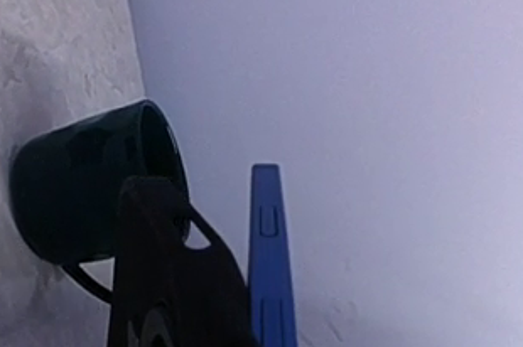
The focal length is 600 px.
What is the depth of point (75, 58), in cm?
46.8
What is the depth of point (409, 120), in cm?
69.9
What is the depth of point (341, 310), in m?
0.718
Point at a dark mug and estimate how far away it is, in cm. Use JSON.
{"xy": [70, 174], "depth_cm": 31.8}
